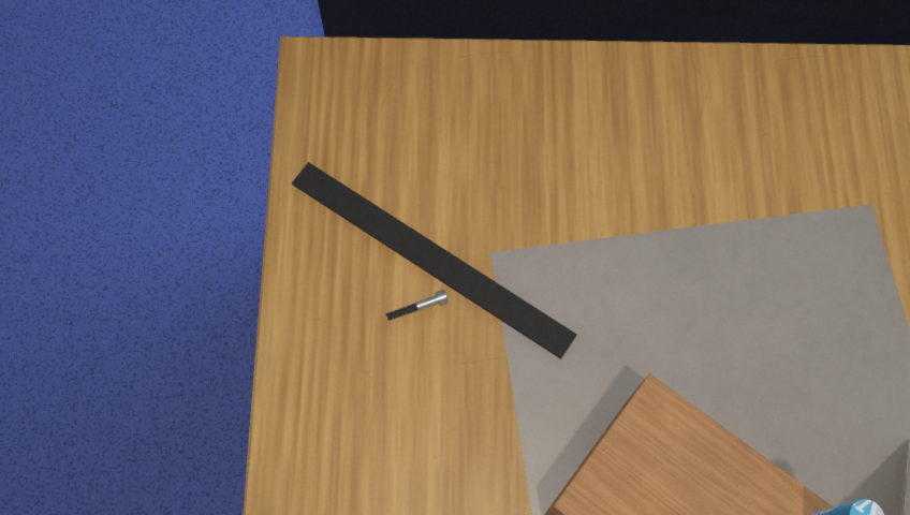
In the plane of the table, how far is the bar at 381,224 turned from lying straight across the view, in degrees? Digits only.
34

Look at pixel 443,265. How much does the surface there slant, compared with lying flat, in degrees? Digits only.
0

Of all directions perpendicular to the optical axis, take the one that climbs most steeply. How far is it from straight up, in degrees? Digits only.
70

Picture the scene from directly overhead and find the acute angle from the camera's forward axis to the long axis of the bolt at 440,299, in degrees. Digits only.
68

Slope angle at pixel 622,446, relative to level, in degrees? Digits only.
0

